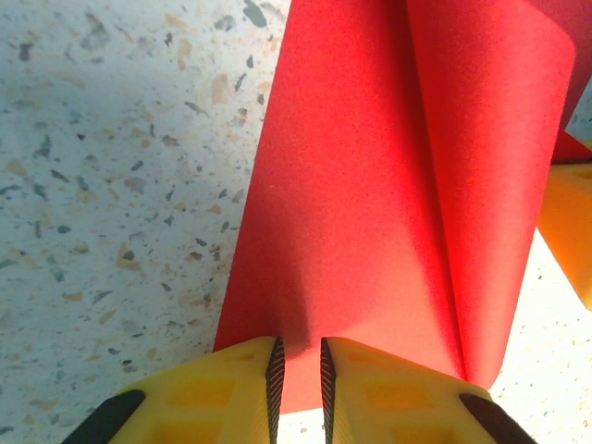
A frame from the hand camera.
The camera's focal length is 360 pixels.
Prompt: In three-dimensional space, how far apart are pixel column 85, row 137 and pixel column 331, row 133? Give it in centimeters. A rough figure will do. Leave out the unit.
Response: 5

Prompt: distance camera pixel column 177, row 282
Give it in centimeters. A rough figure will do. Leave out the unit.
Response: 8

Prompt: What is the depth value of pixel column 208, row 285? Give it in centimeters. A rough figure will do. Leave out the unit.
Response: 8

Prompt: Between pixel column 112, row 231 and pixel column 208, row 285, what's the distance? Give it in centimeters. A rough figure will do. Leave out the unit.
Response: 2

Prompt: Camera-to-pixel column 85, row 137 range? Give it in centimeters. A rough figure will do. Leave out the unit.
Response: 6

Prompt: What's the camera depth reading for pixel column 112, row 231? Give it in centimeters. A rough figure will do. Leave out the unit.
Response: 7

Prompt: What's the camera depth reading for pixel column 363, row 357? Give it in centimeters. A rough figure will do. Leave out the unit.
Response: 8

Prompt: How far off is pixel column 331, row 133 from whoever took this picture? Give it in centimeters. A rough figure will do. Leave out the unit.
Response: 8

